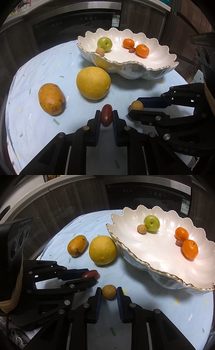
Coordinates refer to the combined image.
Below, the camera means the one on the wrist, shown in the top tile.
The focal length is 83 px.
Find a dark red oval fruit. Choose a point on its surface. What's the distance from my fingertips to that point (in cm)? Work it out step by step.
Where the fingertips would meet: at (106, 113), depth ≈ 13.1 cm
Dark red oval fruit: at (106, 115), depth ≈ 10.9 cm
Forward = object depth - fingertip depth = 10.9 - 13.1 = -2.2 cm
Right of the fingertips ≈ 0.0 cm
Down from the fingertips ≈ -0.2 cm
Straight-line distance = √(forward² + right² + down²) = √((-2.2)² + 0.0² + (-0.2)²) = 2.2 cm
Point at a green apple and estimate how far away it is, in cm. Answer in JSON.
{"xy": [105, 43], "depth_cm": 21.5}
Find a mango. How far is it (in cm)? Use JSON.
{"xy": [51, 99], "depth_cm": 10.7}
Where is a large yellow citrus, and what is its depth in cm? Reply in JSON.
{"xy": [93, 83], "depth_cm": 11.6}
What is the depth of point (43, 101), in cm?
10.3
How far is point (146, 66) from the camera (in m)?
0.209
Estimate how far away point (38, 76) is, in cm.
17.3
